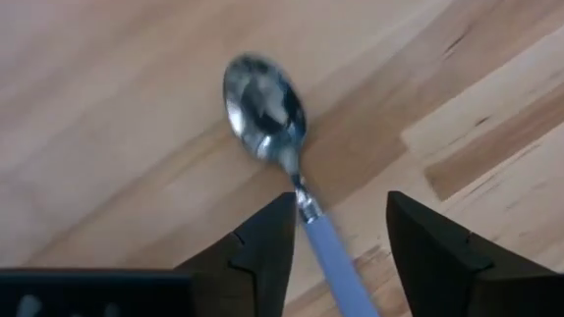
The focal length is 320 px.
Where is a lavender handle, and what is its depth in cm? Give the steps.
Pixel: (357, 307)
Edge pixels: (328, 280), (353, 268)
Size in pixels = √((353 - 328)² + (280 - 268)²) = 28 px
Real size ≈ 1.5 cm
Distance from the camera = focal length · real size / size in pixels = 320 · 1.5 / 28 = 17.1 cm
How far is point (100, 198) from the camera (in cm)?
15.9
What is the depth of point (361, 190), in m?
0.17
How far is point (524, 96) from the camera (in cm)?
16.6
